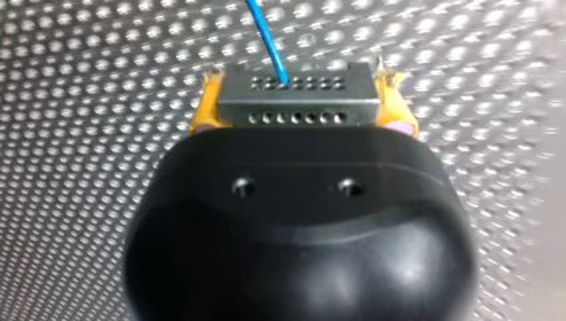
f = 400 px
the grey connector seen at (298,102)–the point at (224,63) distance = 19 cm
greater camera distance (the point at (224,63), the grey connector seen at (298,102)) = the point at (224,63)
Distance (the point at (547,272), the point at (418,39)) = 23 cm
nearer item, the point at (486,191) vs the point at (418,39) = the point at (418,39)
